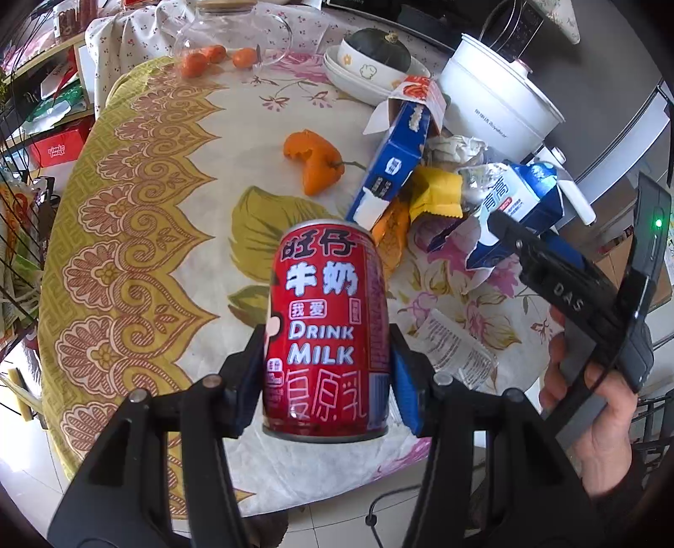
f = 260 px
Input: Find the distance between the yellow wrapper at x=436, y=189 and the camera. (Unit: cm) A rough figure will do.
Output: Roughly 18 cm.
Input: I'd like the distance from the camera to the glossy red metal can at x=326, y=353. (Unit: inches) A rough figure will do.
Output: The depth is 3 in.
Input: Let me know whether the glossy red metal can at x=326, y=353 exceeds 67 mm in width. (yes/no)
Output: No
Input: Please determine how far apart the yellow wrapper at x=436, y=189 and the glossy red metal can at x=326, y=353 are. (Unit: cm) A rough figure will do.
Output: ~16 cm
